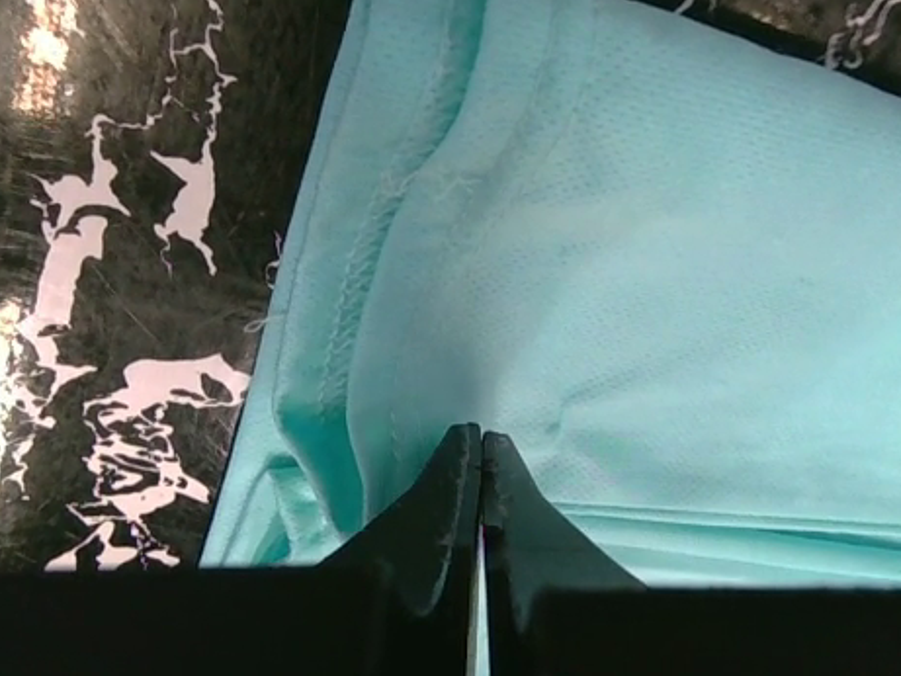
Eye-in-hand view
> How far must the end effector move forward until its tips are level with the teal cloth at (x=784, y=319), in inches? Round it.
1 in.
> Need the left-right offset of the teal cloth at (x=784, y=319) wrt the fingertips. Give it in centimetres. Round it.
Right 6 cm.
